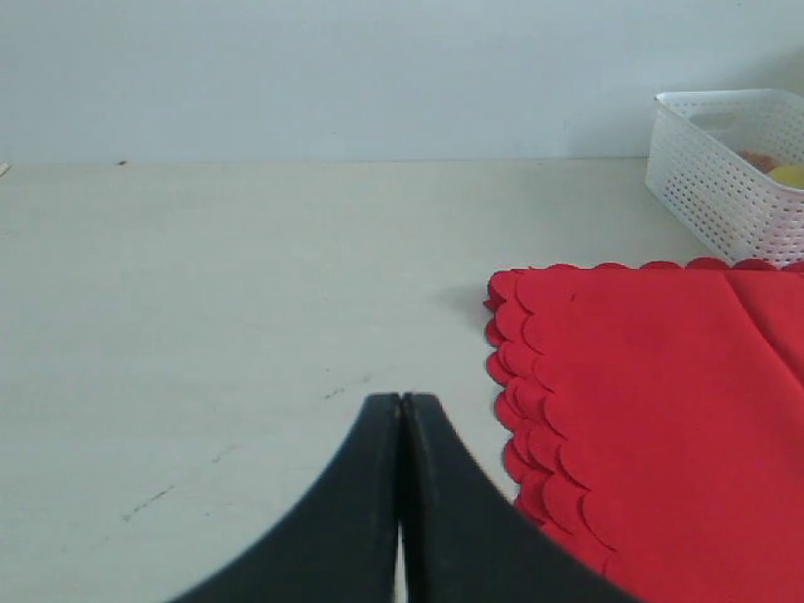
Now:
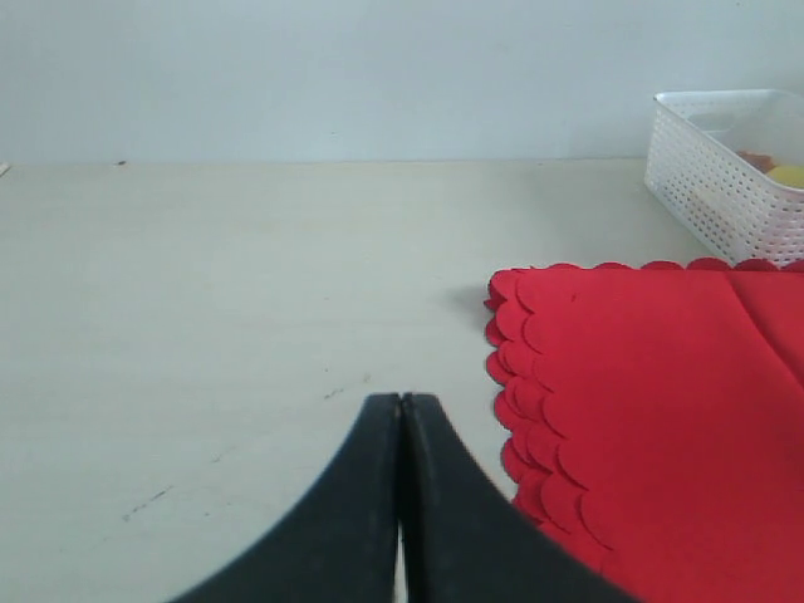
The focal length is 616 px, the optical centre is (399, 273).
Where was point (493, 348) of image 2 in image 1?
[493, 349]
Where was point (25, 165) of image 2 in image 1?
[24, 164]
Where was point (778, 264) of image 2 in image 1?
[778, 264]
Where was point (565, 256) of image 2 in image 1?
[565, 257]
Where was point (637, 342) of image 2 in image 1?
[637, 342]
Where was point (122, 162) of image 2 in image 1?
[122, 162]
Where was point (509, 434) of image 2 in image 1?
[510, 434]
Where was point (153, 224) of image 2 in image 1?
[153, 224]
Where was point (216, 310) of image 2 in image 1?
[216, 310]
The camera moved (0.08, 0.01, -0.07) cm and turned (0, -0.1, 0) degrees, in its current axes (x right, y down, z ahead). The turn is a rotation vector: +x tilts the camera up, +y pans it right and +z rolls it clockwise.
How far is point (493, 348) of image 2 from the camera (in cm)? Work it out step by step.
In image 1: (493, 349)
Lens distortion: small
Without the rotation = (493, 349) rotated by (0, 0.1, 0) degrees = (494, 349)
Disparity in x = 494 − 493 = 1 px, too small to triangulate
Depth by eye ≈ 43.0 cm
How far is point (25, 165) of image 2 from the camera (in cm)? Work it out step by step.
In image 1: (24, 164)
Lens distortion: small
Without the rotation = (24, 164) rotated by (0, 0.1, 0) degrees = (25, 164)
Disparity in y = 164 − 165 = -1 px, too small to triangulate
Depth by eye ≈ 66.2 cm
